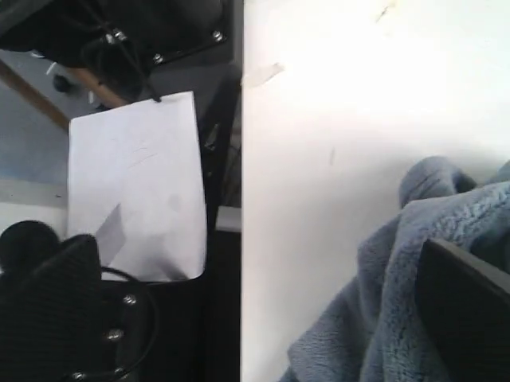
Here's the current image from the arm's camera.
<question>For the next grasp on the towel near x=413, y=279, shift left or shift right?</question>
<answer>right</answer>
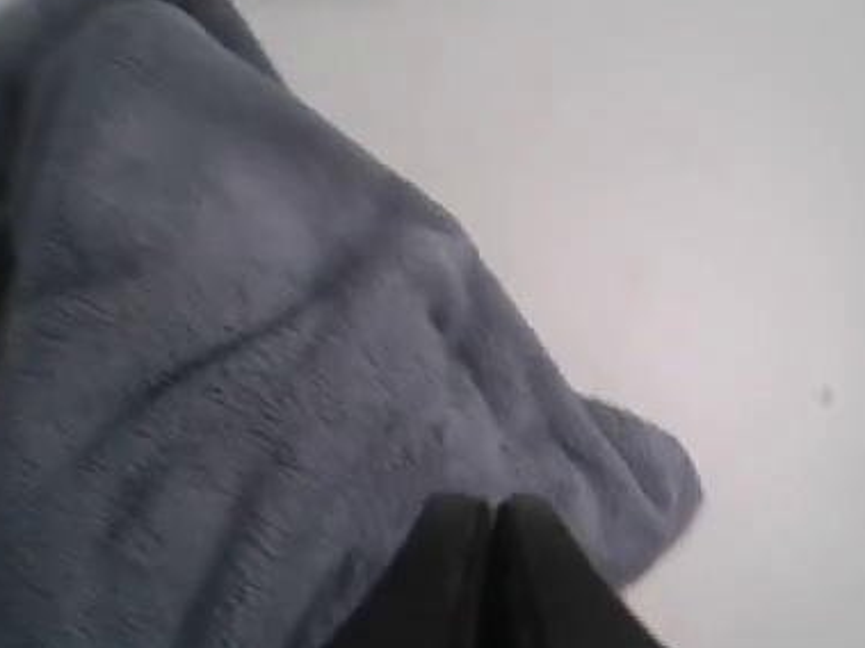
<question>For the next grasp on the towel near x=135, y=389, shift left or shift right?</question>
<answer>left</answer>
